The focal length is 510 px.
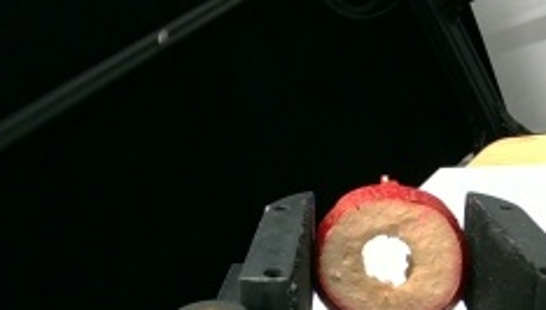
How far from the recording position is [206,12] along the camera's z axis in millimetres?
1423

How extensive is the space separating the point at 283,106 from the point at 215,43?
0.829 feet

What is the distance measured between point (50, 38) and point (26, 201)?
386mm

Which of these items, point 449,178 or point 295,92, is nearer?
point 449,178

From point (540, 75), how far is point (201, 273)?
127.6 centimetres

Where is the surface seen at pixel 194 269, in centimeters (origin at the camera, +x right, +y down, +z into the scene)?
(-20.7, 31.2, 139.5)

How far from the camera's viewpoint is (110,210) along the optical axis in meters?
1.33

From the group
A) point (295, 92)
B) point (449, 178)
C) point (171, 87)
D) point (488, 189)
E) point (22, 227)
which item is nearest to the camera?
point (488, 189)

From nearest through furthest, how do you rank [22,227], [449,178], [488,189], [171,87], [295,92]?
[488,189], [449,178], [22,227], [171,87], [295,92]

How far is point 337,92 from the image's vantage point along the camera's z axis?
5.180 ft

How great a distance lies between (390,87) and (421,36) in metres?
0.20

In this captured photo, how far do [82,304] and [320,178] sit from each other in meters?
0.73

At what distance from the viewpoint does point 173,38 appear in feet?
4.55

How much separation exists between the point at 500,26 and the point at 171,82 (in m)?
1.11

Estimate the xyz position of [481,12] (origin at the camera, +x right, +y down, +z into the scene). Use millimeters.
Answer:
(734, -500, 1738)

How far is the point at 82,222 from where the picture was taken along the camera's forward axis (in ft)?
4.27

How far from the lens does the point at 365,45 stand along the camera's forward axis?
1.62 m

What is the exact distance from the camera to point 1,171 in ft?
4.09

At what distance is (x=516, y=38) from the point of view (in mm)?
1659

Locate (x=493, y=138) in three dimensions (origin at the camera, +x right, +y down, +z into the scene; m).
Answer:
(0.719, -0.056, 1.580)

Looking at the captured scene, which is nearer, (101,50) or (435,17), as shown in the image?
(101,50)

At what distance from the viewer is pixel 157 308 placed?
1355mm

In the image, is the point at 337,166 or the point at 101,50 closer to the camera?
the point at 101,50
